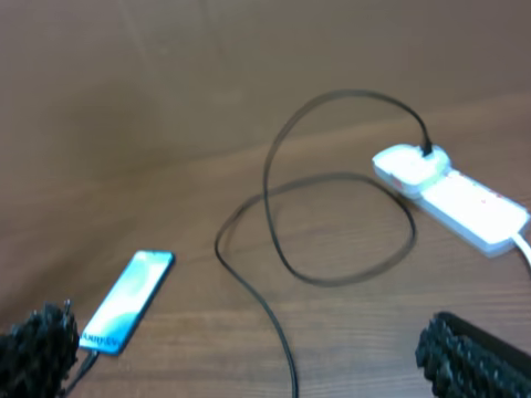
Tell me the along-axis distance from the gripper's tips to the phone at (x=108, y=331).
27.2 centimeters
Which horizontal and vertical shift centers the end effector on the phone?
left 19.1 centimeters / down 27.5 centimeters
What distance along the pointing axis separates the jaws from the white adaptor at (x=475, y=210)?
28.8 centimeters
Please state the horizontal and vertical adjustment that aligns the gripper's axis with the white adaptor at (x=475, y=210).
right 24.3 centimeters / down 10.9 centimeters
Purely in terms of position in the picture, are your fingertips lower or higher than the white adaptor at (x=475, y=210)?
lower
